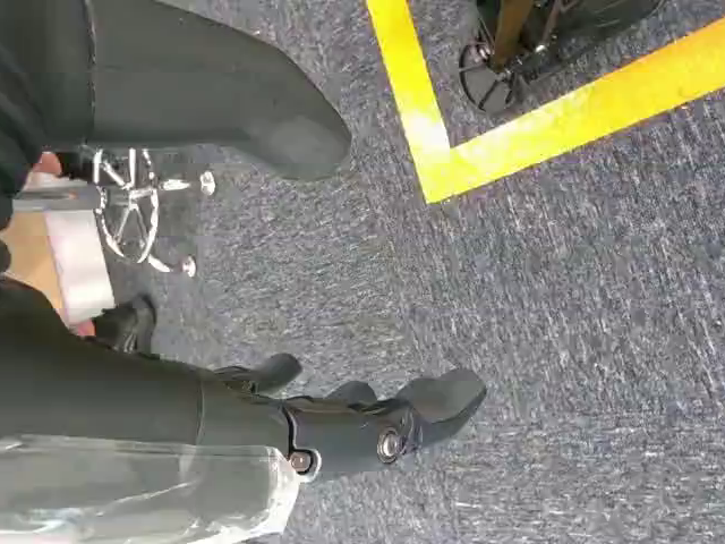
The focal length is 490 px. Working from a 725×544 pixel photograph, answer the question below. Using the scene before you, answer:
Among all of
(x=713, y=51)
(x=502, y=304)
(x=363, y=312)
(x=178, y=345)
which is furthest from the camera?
(x=178, y=345)

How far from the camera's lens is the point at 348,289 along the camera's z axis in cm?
85.2

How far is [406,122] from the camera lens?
73.1 centimetres

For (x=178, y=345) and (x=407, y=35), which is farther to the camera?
(x=178, y=345)

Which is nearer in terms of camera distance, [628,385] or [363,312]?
[628,385]

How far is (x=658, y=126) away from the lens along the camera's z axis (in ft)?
1.742

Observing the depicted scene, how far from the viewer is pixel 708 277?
521mm

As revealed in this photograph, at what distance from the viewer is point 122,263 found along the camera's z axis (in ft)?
4.569

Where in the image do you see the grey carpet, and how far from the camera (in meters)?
(606, 340), 0.595 meters

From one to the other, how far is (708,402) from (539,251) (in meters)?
0.246

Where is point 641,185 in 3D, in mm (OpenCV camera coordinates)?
(309, -96, 549)

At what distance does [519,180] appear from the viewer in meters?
0.637

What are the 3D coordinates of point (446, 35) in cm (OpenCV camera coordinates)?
(11.5, -32.3, 67.3)

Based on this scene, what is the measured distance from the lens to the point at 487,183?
0.664 m

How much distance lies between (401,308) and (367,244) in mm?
120

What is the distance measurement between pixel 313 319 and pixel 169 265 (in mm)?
493

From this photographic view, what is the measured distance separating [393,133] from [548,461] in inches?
20.37

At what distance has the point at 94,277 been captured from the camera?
5.015ft
